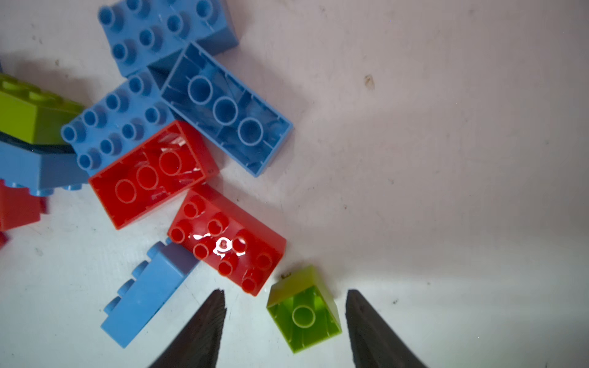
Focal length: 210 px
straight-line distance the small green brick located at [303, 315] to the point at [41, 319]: 0.22 m
